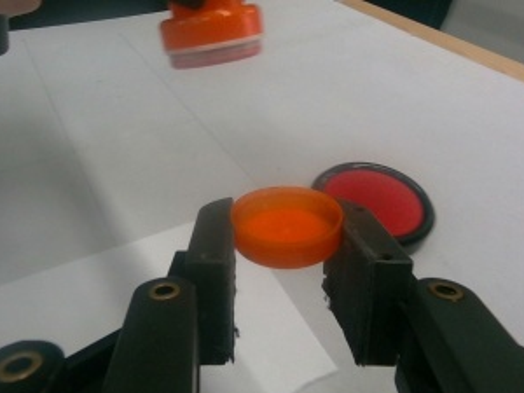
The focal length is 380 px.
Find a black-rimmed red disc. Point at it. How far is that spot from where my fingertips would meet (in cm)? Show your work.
Where the fingertips would meet: at (277, 231), depth ≈ 11.2 cm
Black-rimmed red disc: at (367, 184), depth ≈ 22.3 cm
Ahead = object depth - fingertip depth = 22.3 - 11.2 = 11.1 cm
Right of the fingertips ≈ 6.2 cm
Down from the fingertips ≈ -2.1 cm
Straight-line distance = √(ahead² + right² + down²) = √(11.1² + 6.2² + (-2.1)²) = 12.9 cm
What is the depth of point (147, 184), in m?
0.235
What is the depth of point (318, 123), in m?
0.290
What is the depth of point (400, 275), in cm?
7.2
